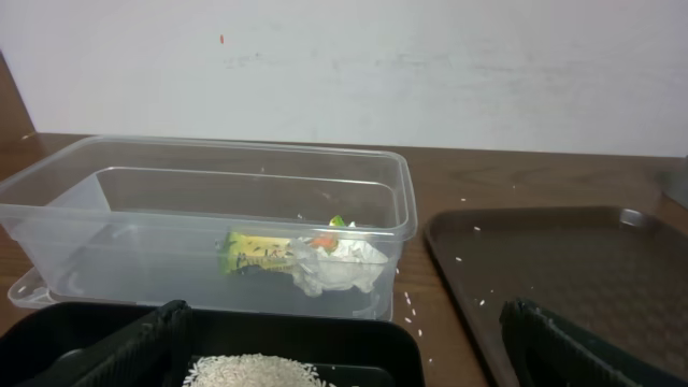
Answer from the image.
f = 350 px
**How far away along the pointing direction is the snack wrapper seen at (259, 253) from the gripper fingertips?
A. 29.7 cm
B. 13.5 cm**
B. 13.5 cm

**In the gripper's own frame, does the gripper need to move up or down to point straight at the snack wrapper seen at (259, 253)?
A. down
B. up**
A. down

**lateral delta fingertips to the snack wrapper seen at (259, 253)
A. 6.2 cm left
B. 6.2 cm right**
A. 6.2 cm left

